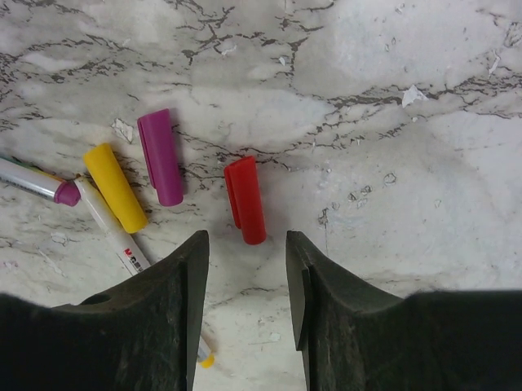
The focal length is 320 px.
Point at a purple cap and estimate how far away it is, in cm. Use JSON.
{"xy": [157, 136], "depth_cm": 12.8}
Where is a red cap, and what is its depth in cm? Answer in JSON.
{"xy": [240, 173], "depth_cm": 13.6}
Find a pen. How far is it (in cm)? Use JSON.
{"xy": [26, 177], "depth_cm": 13.7}
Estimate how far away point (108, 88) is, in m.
0.130
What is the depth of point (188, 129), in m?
0.138
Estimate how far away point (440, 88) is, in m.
0.132
